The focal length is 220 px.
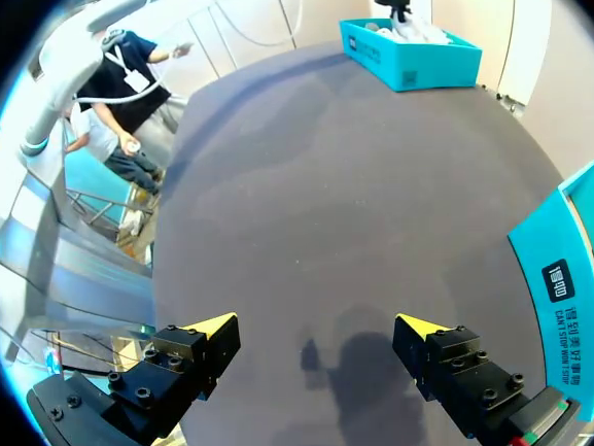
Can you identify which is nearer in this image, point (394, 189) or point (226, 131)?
point (394, 189)

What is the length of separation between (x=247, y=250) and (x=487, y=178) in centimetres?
43.9

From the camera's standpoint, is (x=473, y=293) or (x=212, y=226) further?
(x=212, y=226)

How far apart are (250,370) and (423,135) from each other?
1.646 feet

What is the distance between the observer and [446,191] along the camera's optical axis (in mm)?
286

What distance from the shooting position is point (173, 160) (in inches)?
21.34

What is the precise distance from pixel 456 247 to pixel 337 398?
264mm

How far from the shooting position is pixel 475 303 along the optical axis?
20.4 cm

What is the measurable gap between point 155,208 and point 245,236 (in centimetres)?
187.4

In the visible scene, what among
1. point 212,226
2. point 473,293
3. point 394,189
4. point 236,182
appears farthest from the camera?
point 236,182

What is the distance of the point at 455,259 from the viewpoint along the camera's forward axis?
0.239 m

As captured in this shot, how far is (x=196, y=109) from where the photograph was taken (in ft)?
2.201

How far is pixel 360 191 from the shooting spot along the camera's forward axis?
1.074 feet

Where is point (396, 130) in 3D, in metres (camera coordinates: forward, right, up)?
(0.367, 0.191, 0.187)

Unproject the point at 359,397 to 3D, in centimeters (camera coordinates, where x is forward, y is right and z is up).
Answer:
(19.9, 7.4, -21.8)

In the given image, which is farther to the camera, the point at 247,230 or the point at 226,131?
the point at 226,131

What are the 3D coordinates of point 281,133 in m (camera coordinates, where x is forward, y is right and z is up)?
(0.444, -0.036, 0.195)

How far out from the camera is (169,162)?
54.7 centimetres

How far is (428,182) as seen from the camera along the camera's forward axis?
0.988 feet

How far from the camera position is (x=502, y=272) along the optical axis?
20.3cm

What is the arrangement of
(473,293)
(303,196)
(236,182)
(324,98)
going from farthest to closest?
(324,98)
(236,182)
(303,196)
(473,293)

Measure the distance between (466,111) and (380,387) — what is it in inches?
23.14

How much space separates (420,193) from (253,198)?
0.281 m
